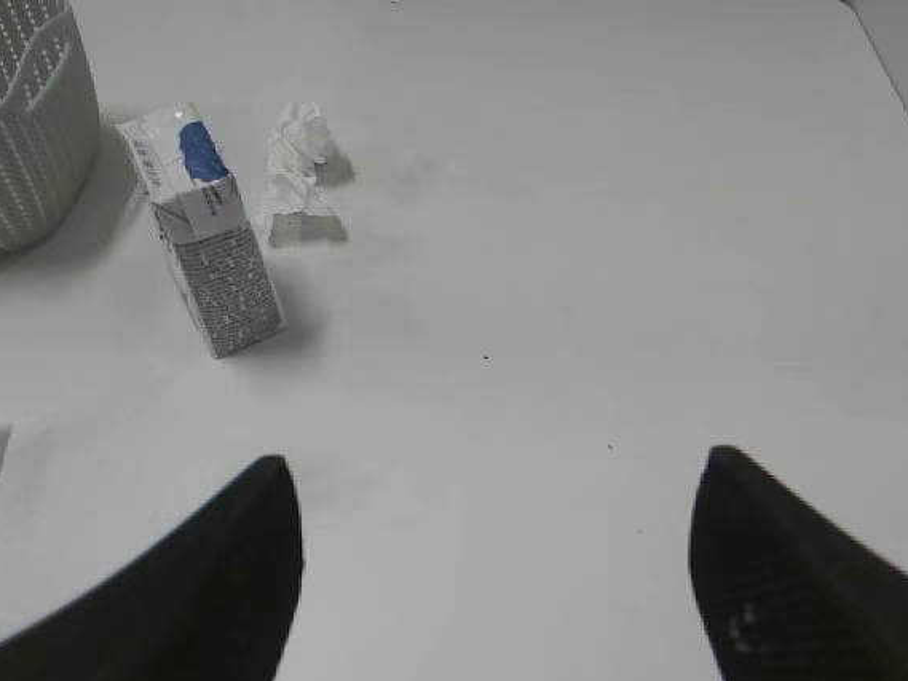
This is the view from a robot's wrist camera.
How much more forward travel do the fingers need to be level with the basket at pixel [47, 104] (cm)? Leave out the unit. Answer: 33.2
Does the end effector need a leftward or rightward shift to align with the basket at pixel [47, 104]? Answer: left
